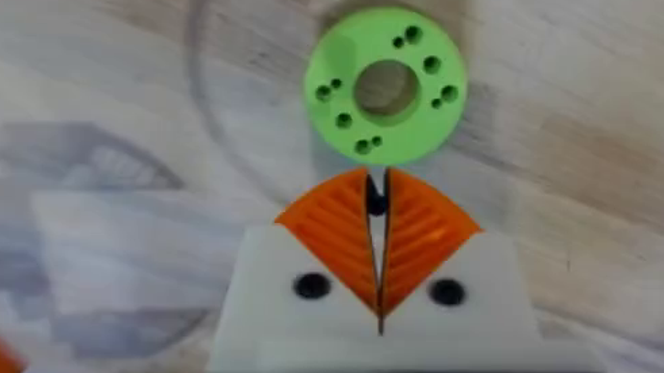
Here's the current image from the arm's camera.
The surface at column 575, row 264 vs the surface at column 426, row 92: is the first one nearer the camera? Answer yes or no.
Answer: No.
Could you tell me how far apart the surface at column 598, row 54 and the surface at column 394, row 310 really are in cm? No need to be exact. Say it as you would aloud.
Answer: Twenty-three centimetres.
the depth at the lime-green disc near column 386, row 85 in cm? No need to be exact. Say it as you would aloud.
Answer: Twenty-nine centimetres.
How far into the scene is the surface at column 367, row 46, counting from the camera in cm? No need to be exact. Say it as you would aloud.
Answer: Twenty-six centimetres.
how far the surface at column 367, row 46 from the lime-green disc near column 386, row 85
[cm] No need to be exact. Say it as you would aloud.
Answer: Three centimetres.
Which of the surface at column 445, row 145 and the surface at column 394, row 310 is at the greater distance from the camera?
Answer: The surface at column 445, row 145.
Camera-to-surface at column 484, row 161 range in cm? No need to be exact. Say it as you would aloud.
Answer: Thirty-one centimetres.
